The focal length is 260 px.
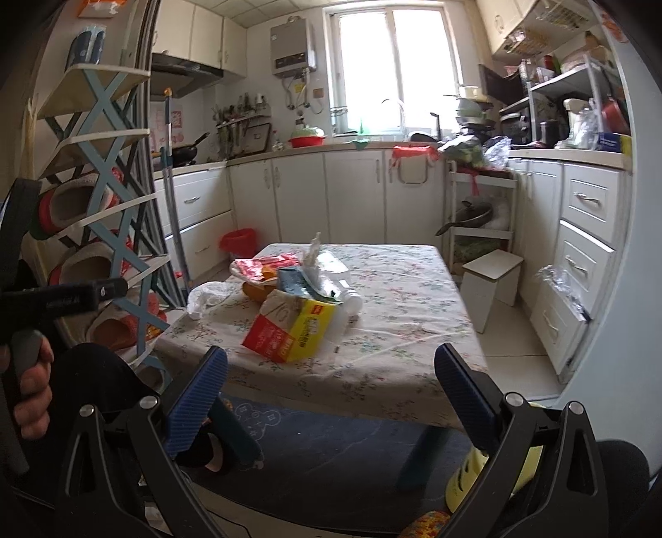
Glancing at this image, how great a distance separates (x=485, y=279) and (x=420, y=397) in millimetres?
801

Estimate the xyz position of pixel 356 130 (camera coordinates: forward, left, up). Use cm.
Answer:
(184.7, -20.2, 121.2)

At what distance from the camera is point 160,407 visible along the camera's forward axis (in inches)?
2.43

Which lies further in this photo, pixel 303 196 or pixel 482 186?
pixel 303 196

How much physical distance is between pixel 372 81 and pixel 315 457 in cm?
238.7

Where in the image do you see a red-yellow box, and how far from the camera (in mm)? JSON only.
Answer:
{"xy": [289, 328], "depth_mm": 335}

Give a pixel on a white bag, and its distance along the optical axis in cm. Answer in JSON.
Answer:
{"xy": [205, 299], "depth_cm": 47.3}

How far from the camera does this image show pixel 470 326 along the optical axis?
34.0 centimetres

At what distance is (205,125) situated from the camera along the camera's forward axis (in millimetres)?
1872

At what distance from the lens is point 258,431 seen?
620 mm

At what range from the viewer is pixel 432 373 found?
268 mm

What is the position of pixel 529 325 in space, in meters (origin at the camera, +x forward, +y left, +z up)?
(0.891, -0.911, -0.224)

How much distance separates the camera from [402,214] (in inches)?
57.76

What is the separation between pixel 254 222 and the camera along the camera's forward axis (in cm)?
176.6

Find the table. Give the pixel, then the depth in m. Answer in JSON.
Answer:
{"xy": [397, 289], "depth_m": 0.476}

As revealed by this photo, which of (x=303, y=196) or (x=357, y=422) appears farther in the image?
(x=303, y=196)

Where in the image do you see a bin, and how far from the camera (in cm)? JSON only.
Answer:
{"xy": [236, 242], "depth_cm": 160.0}

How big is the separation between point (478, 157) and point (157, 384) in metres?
1.55

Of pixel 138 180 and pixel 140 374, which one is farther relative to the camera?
pixel 138 180

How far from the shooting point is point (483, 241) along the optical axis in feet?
3.85

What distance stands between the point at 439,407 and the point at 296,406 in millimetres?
179
